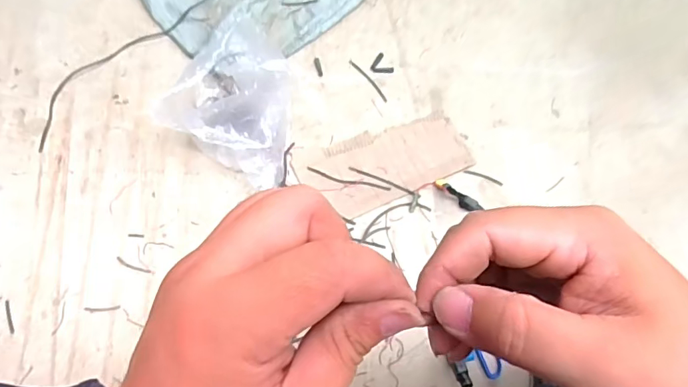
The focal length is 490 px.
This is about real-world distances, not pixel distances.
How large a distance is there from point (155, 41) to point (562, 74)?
800 mm

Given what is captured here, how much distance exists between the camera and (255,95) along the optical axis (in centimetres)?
74.4

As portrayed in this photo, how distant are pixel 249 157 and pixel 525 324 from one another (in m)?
0.663

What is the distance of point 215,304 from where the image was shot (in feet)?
0.468

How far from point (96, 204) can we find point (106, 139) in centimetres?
12.1

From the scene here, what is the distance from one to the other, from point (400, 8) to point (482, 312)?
93.3cm

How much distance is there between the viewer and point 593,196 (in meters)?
0.848

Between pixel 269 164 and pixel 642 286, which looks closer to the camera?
pixel 642 286

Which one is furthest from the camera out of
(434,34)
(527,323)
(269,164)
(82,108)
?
(434,34)

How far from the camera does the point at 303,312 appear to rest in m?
0.145

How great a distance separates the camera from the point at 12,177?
0.811 metres

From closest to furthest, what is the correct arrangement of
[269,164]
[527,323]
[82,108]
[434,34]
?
[527,323] < [269,164] < [82,108] < [434,34]

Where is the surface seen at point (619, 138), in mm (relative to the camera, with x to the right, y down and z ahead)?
(516, -103, 911)

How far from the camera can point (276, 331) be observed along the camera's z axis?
0.143 meters

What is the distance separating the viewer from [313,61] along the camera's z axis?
93.1 cm

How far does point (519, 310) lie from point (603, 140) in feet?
2.838

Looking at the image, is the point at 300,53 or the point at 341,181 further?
the point at 300,53

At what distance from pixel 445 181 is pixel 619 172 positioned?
1.067 feet

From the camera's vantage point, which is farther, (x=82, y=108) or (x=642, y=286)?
(x=82, y=108)

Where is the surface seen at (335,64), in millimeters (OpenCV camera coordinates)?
(-16, -248, 934)

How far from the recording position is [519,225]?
0.177 m

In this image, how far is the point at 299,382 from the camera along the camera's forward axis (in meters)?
0.157

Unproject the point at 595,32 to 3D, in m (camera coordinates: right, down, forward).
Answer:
(0.511, -0.328, 0.986)
